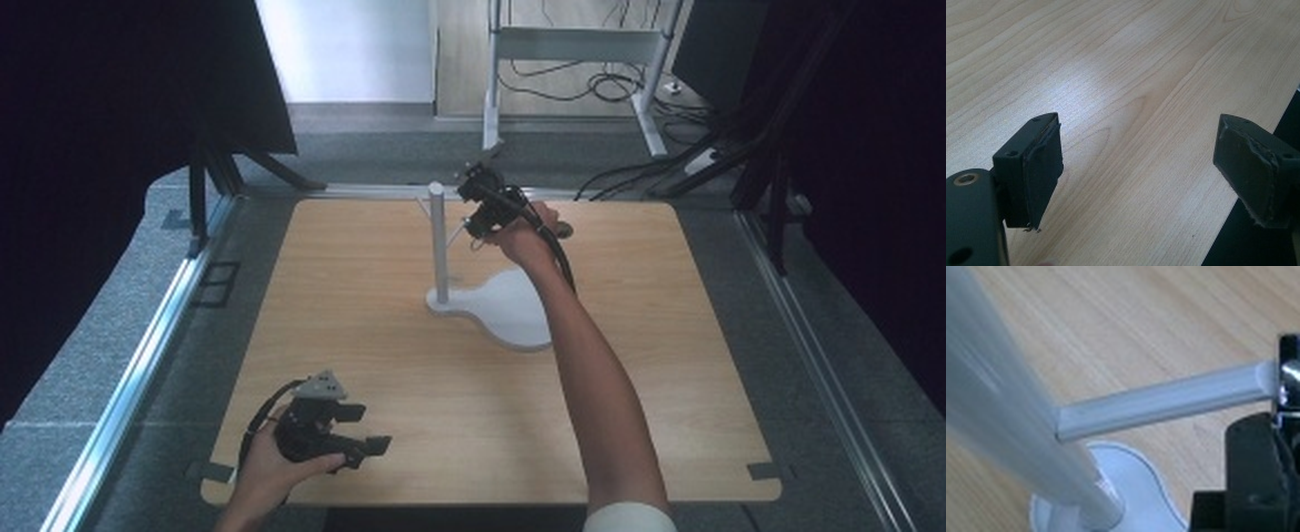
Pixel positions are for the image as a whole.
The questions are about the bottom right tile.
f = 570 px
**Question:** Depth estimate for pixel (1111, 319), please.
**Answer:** 29.1 cm

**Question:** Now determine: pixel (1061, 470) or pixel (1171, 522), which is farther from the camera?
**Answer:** pixel (1171, 522)

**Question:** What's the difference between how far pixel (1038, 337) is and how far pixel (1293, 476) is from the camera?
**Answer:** 19.5 cm

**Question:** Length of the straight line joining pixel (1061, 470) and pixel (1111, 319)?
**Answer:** 14.9 cm

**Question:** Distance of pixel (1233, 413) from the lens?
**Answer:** 26.7 cm

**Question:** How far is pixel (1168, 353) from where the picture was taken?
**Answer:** 28.1 cm

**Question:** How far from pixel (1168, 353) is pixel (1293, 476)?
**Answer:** 18.8 cm

